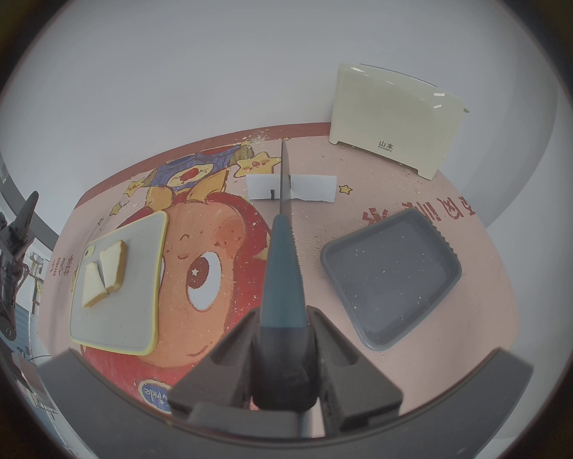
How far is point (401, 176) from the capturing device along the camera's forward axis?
230 millimetres

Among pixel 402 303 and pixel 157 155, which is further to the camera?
pixel 157 155

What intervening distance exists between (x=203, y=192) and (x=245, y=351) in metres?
0.23

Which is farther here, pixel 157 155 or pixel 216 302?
pixel 157 155

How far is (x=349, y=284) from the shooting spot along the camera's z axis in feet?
0.44

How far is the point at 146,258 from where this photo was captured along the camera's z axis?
15.8 cm

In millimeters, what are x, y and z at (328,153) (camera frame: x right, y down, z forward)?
(80, -142, 270)

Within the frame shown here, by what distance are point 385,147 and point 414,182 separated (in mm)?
83

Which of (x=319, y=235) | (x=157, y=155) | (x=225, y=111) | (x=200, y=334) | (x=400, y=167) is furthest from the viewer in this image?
(x=157, y=155)

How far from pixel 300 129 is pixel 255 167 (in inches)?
7.25

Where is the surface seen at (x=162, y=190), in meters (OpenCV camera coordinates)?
(-0.235, -0.073, 0.243)

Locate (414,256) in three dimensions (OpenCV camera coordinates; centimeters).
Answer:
(14.6, 3.2, 14.2)

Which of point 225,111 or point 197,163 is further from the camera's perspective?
point 225,111

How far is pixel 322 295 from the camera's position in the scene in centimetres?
13.3

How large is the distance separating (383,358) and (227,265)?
0.17 m

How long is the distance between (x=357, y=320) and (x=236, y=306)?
0.11 metres

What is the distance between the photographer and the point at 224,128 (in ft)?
1.14

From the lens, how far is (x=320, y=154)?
0.27 m

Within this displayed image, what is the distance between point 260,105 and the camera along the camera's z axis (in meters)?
0.32

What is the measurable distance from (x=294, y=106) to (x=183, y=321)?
464mm

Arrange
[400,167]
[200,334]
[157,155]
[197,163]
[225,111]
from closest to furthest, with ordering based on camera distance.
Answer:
[200,334] → [400,167] → [197,163] → [225,111] → [157,155]

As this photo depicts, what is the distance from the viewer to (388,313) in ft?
0.38

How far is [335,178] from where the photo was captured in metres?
0.18
